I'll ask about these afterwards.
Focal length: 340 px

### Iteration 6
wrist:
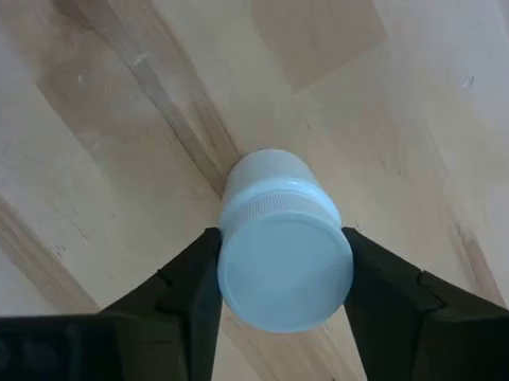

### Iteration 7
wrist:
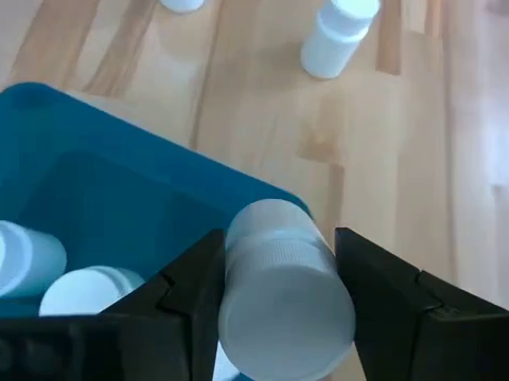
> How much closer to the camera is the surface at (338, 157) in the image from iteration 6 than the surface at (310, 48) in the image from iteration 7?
4.3 inches
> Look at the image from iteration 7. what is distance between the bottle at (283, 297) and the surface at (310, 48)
9.0 inches
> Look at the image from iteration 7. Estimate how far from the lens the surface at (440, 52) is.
12.2 inches
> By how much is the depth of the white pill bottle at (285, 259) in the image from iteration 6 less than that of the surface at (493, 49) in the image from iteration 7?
9.0 inches
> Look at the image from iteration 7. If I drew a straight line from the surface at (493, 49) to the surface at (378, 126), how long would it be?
6.0 inches
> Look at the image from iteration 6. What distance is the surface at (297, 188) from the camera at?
4.0 inches
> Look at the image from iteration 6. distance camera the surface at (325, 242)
3.5 inches
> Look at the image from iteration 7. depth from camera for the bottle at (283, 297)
3.2 inches
